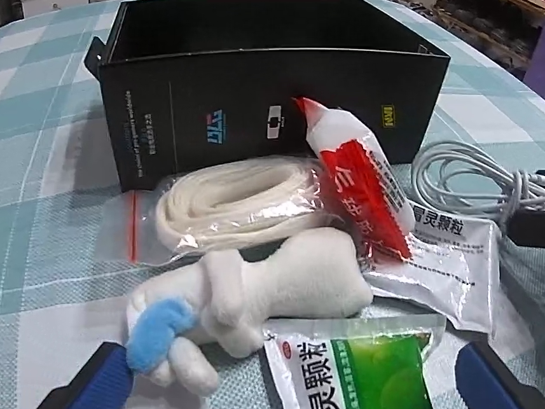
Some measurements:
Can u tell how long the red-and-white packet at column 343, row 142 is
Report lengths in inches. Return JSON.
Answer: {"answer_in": 3.0}
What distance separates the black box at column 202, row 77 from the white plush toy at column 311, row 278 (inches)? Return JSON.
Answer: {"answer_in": 3.8}
